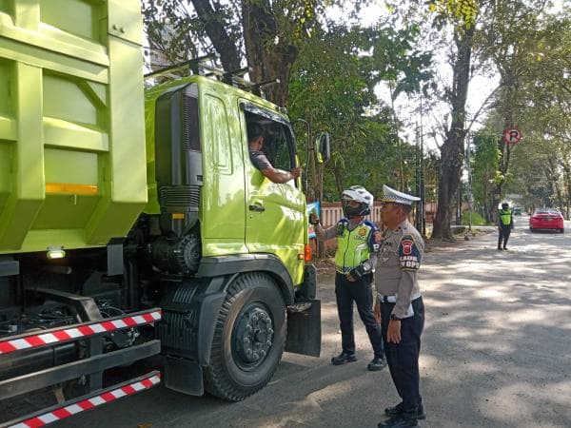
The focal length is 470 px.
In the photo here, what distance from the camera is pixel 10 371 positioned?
8.23 ft

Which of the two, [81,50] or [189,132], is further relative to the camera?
[189,132]

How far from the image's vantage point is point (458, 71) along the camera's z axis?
1709 centimetres

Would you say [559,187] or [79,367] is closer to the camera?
[79,367]

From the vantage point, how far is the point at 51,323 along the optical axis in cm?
282

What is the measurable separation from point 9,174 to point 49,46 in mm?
694

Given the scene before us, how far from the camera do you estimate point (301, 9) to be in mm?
7094

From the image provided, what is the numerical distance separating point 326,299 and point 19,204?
19.7ft

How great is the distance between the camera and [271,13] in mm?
7648

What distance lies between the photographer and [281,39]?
8148mm

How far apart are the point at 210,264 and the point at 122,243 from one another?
0.65 metres

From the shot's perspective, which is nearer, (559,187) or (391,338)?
(391,338)

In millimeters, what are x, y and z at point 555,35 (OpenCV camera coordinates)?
(8442, -5583, 14766)

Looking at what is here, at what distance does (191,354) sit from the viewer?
333 centimetres

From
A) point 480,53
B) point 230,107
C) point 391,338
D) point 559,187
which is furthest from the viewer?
point 559,187

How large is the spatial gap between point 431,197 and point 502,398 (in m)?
20.0

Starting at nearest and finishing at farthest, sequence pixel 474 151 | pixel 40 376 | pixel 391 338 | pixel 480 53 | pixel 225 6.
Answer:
pixel 40 376, pixel 391 338, pixel 225 6, pixel 480 53, pixel 474 151

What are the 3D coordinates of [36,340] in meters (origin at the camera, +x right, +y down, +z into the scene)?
(-1.29, 0.65, 2.44)

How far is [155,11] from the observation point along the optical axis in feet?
27.6

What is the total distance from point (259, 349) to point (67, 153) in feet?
7.16

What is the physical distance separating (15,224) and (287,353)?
10.8 feet

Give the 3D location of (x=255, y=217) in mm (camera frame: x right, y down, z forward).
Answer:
(-250, 28, 3943)

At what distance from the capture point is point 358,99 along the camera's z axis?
34.3 ft
